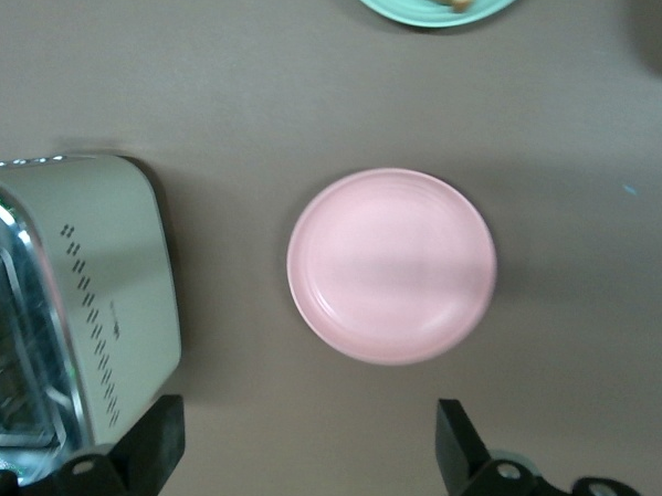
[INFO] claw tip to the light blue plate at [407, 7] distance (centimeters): 34
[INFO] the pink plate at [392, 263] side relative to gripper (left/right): right
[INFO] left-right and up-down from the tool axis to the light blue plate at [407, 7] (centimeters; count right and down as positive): (7, -26)
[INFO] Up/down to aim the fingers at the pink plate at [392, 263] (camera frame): up
